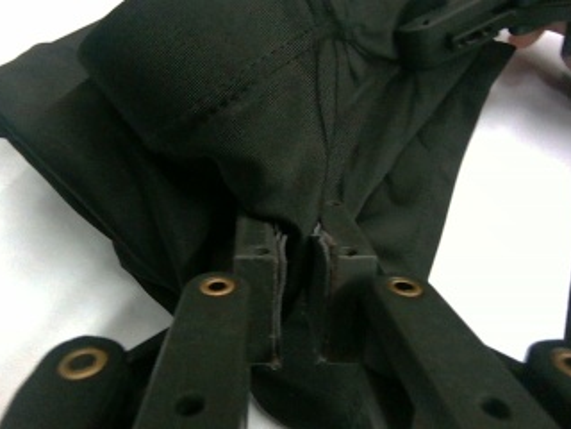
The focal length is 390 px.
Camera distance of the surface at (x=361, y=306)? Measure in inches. The surface at (x=361, y=306) sits about 3.1 inches away.
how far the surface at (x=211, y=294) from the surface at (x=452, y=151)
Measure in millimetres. It comes to 153 millimetres.
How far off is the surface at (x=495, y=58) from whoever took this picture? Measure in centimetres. Looks like 21.4 centimetres.
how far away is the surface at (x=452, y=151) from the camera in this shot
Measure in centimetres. That's 18.6 centimetres.
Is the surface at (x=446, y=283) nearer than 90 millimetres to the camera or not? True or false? false
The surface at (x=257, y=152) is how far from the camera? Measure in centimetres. It's about 8.7 centimetres away.
